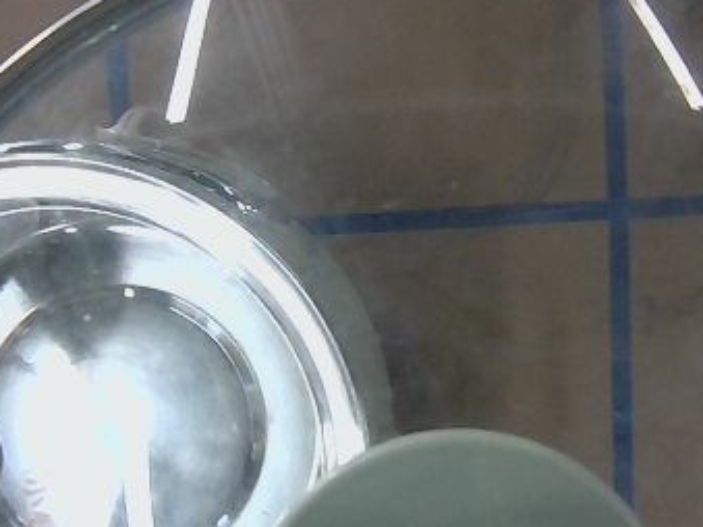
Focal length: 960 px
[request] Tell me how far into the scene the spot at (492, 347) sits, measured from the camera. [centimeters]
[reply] 45.7cm.
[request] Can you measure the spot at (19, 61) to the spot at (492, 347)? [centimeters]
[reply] 31.3cm.
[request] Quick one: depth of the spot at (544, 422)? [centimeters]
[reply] 45.7cm.
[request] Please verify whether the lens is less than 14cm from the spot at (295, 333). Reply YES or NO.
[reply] NO.
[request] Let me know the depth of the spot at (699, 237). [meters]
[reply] 0.443m.
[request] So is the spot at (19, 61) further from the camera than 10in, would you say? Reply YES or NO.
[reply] NO.
